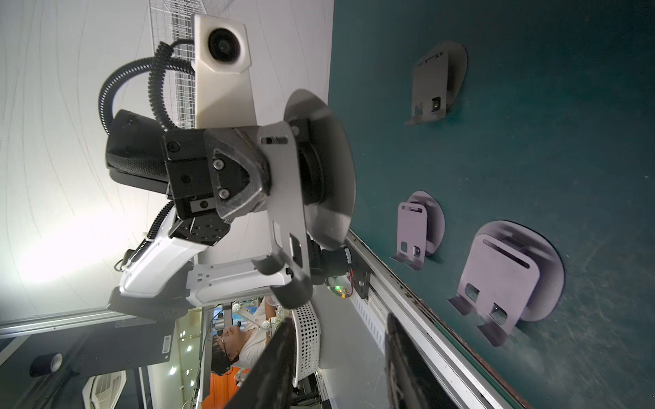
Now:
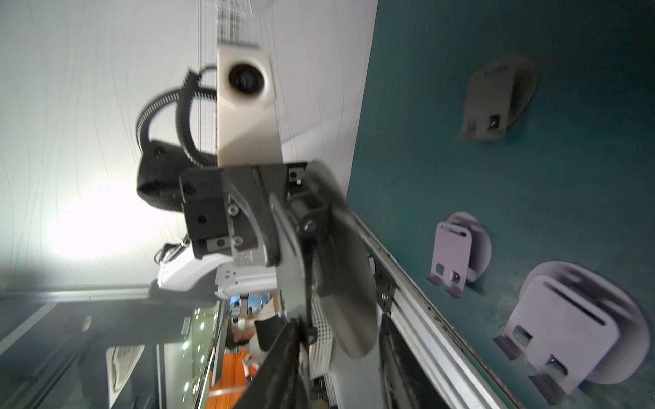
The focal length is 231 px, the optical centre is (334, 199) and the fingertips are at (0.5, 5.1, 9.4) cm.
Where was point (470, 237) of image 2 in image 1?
[426, 212]
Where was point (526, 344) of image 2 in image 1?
[475, 299]
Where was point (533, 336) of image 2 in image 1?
[479, 290]
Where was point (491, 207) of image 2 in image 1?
[441, 182]
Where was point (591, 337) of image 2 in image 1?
[521, 281]
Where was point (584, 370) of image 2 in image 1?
[518, 310]
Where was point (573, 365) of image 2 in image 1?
[510, 308]
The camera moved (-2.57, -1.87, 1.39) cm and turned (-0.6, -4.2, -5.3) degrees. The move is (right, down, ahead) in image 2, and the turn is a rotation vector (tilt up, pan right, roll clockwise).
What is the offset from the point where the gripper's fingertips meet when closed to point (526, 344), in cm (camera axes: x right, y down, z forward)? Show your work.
In image 1: (475, 299)
Lens distortion: small
Corrected for the turn = (475, 299) rotated by (0.6, 4.2, 5.3) degrees = (488, 315)
Parallax in x = 488 - 526 = -38 px
Pixels from centre = 488 - 334 = 154 px
Depth = (focal length · move right - pixels from centre · move ahead) / parallax = (231 · (-2.57) - 154 · 1.39) / (-38) = (-593.67 - 214.06) / (-38) = -807.73 / (-38) = 21.3 cm
Right of the camera ≈ 17.7 cm
Down from the camera ≈ 12.6 cm
Offset = (right, down, depth) - fingertips = (17.7, 12.6, 21.3) - (0.5, 5.1, 9.4) = (17.2, 7.5, 11.9) cm
If I closed now, would that point be between the fingertips? no
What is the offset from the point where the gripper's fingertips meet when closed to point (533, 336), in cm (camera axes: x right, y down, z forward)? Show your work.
In image 1: (479, 290)
Lens distortion: small
Corrected for the turn = (479, 290) rotated by (0.6, 4.2, 5.3) degrees = (493, 306)
Parallax in x = 493 - 533 = -40 px
Pixels from centre = 493 - 334 = 159 px
Depth = (focal length · move right - pixels from centre · move ahead) / parallax = (231 · (-2.57) - 159 · 1.39) / (-40) = (-593.67 - 221.01) / (-40) = -814.68 / (-40) = 20.4 cm
Right of the camera ≈ 17.5 cm
Down from the camera ≈ 11.4 cm
Offset = (right, down, depth) - fingertips = (17.5, 11.4, 20.4) - (0.5, 5.1, 9.4) = (17.0, 6.3, 11.0) cm
If I closed now, would that point be between the fingertips? no
